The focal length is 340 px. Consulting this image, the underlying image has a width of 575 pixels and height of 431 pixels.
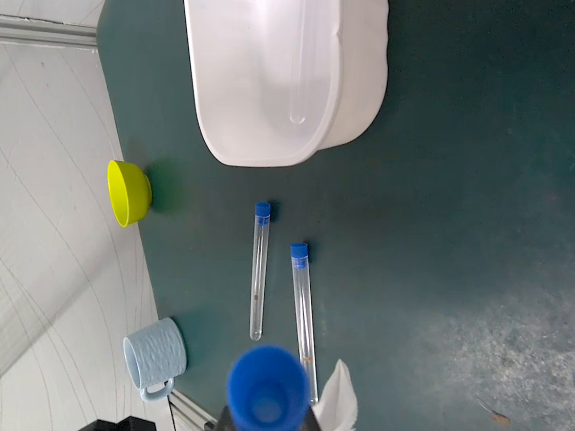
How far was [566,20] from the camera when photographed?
170 millimetres

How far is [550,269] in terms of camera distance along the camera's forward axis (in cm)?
18.6

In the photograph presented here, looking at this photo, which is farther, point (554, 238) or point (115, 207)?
point (115, 207)

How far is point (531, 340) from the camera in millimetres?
197

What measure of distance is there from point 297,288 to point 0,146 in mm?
631

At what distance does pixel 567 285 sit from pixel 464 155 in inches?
3.14

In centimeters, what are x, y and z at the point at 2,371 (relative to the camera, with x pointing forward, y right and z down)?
(55.5, -50.2, 25.5)

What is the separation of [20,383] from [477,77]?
0.772m

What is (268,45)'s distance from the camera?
315mm

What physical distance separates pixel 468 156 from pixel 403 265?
0.079 meters

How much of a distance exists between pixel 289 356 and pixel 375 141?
0.206 meters

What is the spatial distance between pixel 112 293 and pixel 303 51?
1.984 feet

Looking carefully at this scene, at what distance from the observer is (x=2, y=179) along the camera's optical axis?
59.2 centimetres

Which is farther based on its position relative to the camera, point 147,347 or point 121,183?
point 121,183

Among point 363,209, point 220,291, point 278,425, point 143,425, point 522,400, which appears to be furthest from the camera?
point 220,291

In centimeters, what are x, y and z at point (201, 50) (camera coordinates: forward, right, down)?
(29.1, -7.4, -12.9)

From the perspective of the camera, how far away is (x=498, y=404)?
21.4 centimetres

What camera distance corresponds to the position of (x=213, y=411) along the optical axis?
0.551 meters

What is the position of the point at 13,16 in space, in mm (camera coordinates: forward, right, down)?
(623, -519, -349)

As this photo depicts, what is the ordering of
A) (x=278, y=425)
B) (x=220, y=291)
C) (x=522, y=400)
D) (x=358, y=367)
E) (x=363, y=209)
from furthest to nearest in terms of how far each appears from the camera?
1. (x=220, y=291)
2. (x=358, y=367)
3. (x=363, y=209)
4. (x=522, y=400)
5. (x=278, y=425)

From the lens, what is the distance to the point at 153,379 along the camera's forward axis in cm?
56.9

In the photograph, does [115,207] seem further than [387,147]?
Yes

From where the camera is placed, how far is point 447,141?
0.216 metres
